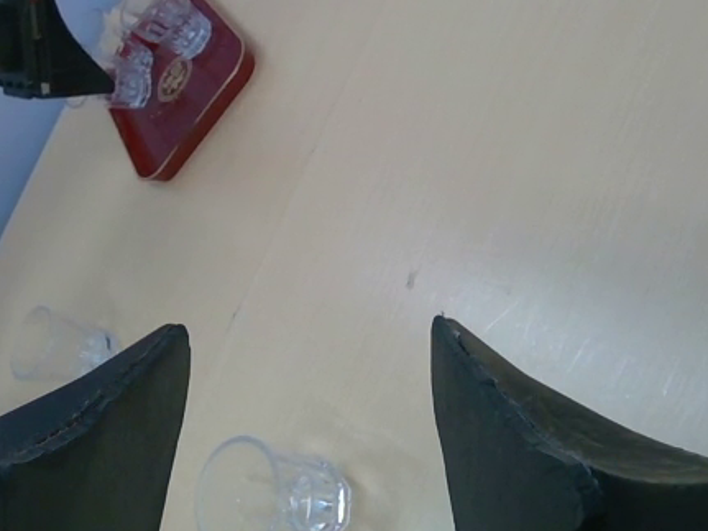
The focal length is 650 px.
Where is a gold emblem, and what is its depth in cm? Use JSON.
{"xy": [176, 74], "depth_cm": 68.2}
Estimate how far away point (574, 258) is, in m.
0.341
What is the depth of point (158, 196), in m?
0.630
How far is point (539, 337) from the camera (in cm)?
33.9
